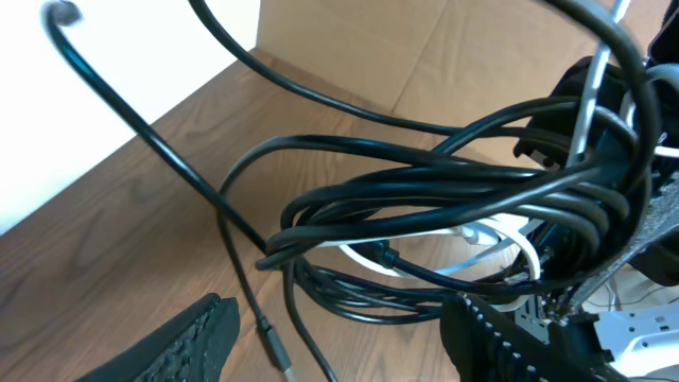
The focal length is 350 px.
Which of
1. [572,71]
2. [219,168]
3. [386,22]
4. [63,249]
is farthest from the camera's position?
[386,22]

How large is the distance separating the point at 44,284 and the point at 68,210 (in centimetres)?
11.6

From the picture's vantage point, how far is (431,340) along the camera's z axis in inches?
21.38

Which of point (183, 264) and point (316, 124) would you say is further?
point (316, 124)

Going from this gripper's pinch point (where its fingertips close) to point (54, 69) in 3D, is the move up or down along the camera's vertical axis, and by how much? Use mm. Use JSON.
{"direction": "up", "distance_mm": 182}

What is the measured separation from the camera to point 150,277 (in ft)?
1.554

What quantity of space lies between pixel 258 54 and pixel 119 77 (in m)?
0.446

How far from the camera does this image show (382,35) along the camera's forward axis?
80.5cm

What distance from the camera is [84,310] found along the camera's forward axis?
0.425m

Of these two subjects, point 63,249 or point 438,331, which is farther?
point 438,331

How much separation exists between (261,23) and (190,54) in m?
0.278

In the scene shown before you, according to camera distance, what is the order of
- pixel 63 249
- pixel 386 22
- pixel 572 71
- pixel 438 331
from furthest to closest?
pixel 386 22 > pixel 438 331 > pixel 63 249 > pixel 572 71

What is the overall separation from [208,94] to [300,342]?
1.813 feet

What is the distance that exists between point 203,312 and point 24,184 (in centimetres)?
53.6

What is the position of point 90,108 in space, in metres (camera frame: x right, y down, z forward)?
(-0.366, -0.120, 0.497)

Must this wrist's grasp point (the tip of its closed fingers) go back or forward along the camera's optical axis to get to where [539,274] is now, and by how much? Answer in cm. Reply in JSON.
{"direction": "forward", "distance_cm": 2.6}

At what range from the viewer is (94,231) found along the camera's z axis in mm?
490

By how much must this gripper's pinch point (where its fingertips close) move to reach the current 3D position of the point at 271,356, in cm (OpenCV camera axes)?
(-9.4, 18.6, 36.2)

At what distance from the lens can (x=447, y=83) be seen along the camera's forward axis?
0.836 metres

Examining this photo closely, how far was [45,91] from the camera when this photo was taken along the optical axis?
0.418 m

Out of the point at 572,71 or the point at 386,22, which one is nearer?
the point at 572,71

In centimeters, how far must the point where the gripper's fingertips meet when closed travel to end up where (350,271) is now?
49.1

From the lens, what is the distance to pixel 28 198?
464 millimetres

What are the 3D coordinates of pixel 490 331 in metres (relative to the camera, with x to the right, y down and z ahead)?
(0.032, 0.030, 0.073)

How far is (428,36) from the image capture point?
30.54 inches

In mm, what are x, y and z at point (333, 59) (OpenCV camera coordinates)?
(-22, -338, 885)

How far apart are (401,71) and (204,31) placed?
0.455 meters
